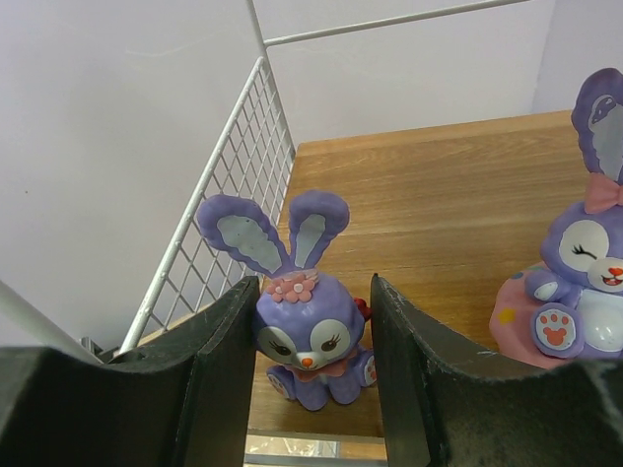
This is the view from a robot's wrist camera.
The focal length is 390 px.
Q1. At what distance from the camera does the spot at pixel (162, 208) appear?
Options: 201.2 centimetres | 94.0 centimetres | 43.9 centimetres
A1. 43.9 centimetres

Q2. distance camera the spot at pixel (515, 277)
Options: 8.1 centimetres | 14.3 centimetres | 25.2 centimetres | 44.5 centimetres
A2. 14.3 centimetres

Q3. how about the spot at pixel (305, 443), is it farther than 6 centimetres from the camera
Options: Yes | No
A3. Yes

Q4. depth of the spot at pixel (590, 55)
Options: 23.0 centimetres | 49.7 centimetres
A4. 49.7 centimetres

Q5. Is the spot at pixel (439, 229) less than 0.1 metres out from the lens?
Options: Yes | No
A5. No

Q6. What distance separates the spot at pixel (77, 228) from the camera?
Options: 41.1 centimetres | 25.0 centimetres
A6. 41.1 centimetres

